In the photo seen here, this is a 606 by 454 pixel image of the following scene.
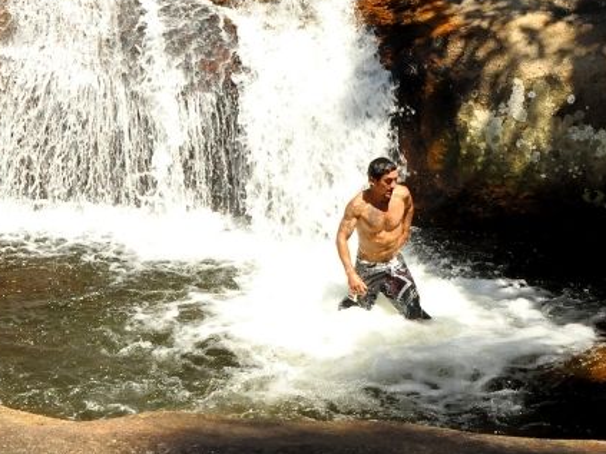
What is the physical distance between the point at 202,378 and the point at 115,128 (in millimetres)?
4081

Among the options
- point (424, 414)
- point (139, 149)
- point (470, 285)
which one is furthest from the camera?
point (139, 149)

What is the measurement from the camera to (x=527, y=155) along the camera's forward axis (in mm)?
8569

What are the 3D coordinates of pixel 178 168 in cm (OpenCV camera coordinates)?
(-124, -58, 945)

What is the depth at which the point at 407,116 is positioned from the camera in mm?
9165

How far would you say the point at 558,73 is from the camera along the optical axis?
28.0 ft

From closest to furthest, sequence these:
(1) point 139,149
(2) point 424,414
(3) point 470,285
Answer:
1. (2) point 424,414
2. (3) point 470,285
3. (1) point 139,149

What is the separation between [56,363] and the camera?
647 centimetres

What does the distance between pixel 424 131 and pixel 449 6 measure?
4.36 feet

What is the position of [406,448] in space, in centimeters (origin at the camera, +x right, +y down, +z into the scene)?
(42, 92, 404)

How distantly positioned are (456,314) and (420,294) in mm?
471

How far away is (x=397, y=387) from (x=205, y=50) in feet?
15.8

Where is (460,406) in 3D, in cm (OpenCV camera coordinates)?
(95, 108, 594)

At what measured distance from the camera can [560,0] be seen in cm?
893

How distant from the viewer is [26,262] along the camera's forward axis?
26.7ft

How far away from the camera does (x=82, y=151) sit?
9622mm

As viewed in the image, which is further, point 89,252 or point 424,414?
point 89,252

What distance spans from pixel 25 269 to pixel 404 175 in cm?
358

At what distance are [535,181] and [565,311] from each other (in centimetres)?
156

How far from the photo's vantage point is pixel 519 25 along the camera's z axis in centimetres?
888

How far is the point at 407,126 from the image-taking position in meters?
9.15

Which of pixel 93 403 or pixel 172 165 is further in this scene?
pixel 172 165

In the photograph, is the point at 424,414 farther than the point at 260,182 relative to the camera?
No
